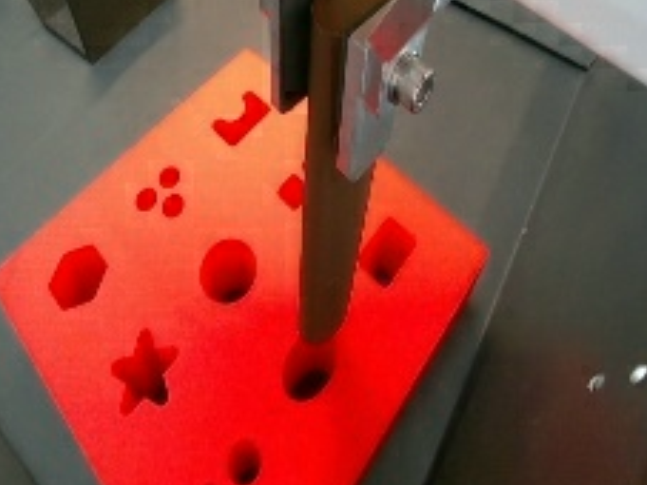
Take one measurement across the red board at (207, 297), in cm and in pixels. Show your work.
Physical size ~ 22.6 cm
Opposite edges: (95, 185), (369, 459)
Size in the image = sqrt((369 - 95)**2 + (459 - 185)**2) = 387 px
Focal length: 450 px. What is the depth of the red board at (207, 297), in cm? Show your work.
Depth = focal length * physical size / size in the image = 450 * 22.6 / 387 = 26.3 cm
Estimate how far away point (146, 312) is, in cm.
26.9
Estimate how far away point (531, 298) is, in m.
0.279
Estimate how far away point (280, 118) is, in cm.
34.1
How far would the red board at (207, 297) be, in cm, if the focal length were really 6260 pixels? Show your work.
Depth = focal length * physical size / size in the image = 6260 * 22.6 / 387 = 365.6 cm
